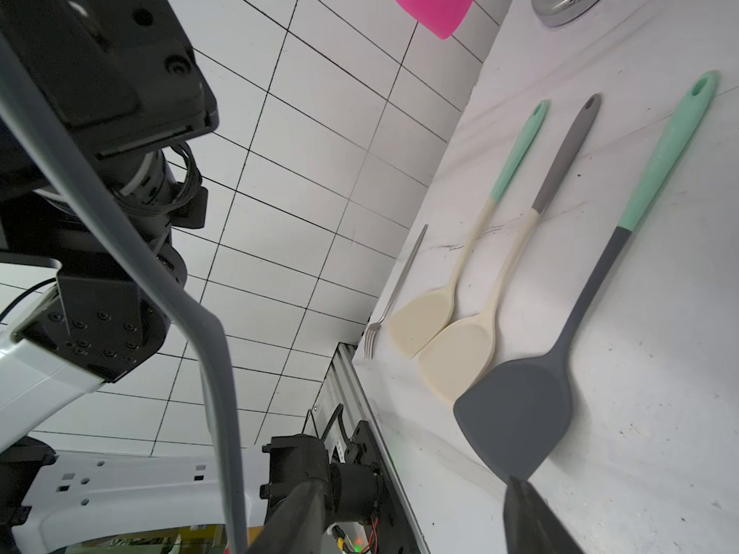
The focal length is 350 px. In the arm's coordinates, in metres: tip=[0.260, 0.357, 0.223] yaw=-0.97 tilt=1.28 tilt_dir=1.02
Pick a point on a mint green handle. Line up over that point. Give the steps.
Mint green handle: pixel (690, 110)
Going straight down, the gripper lands at: (704, 534)
Gap right in the picture ≈ 0.097 m (measured parallel to the ground, though from here the point appears left of the landing spot)
Gap up in the picture ≈ 0.242 m
Picture right, in the arm's axes = (cos(yaw), sin(yaw)) = (cos(-0.97), sin(-0.97)) = (0.565, -0.825)
Picture up, in the arm's axes = (-sin(yaw), cos(yaw)) = (0.825, 0.565)
Move = gap right × picture right + gap up × picture up = 0.097 × (0.565, -0.825) + 0.242 × (0.825, 0.565) = (0.254, 0.057) m
New position = tip + move = (0.260, 0.357) + (0.254, 0.057) = (0.514, 0.414) m
Distance to move = √(0.254² + 0.057²) = 0.260 m
Already lined up (within 0.02 m)? 0.260 ≥ 0.02, so no
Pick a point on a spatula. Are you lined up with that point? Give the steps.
Spatula: pixel (512, 413)
Going straight down, the gripper lands at: (704, 534)
Gap right in the picture ≈ -0.097 m
Gap up in the picture ≈ 0.082 m
Picture right, in the arm's axes = (cos(yaw), sin(yaw)) = (cos(-0.97), sin(-0.97)) = (0.565, -0.825)
Picture up, in the arm's axes = (-sin(yaw), cos(yaw)) = (0.825, 0.565)
Move = gap right × picture right + gap up × picture up = -0.097 × (0.565, -0.825) + 0.082 × (0.825, 0.565) = (0.013, 0.126) m
New position = tip + move = (0.260, 0.357) + (0.013, 0.126) = (0.273, 0.483) m
Distance to move = √(0.013² + 0.126²) = 0.127 m
Lined up (within 0.02 m)? 0.127 ≥ 0.02, so no
